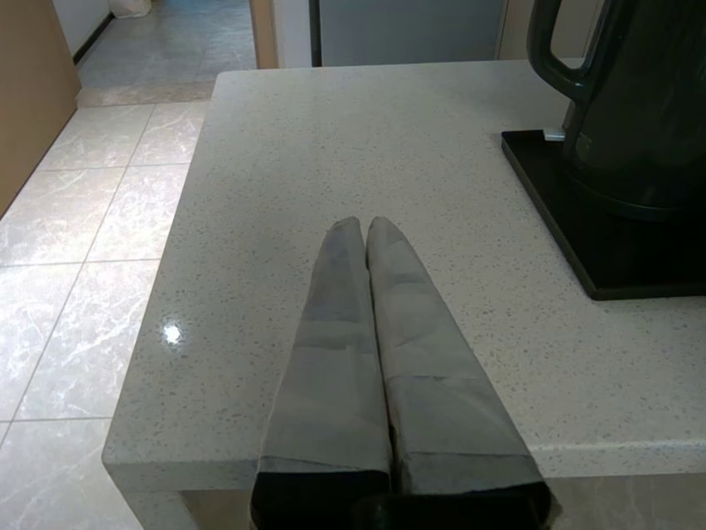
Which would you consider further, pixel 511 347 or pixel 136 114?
pixel 136 114

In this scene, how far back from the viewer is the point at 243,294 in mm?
446

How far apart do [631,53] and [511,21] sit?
1.51 m

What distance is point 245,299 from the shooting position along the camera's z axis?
44.1 centimetres

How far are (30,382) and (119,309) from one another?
0.31 metres

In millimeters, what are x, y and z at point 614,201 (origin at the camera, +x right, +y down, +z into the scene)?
(231, -57, 497)

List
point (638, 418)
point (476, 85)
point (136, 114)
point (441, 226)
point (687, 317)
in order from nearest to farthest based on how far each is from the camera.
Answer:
point (638, 418)
point (687, 317)
point (441, 226)
point (476, 85)
point (136, 114)

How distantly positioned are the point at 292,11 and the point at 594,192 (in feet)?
5.40

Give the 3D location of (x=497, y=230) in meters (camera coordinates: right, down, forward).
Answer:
(0.130, -0.032, 0.504)

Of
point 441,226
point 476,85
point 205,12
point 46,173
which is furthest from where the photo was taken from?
point 205,12

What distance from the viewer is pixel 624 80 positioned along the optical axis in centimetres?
44.9

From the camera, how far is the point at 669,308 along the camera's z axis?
1.416 feet

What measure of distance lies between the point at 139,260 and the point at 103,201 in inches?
16.21

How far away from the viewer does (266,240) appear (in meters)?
0.50

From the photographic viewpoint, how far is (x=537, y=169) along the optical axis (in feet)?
1.81

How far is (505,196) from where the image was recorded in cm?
54.1

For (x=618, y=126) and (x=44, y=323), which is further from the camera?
(x=44, y=323)

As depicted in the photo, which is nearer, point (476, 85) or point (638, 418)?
point (638, 418)

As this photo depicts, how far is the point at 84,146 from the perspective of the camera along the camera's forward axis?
2302mm

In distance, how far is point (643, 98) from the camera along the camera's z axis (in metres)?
0.44

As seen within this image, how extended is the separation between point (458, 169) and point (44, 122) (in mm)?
2288

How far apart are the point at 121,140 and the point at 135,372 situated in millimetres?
2231

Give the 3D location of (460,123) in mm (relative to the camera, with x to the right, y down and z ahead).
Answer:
(125, -167, 650)
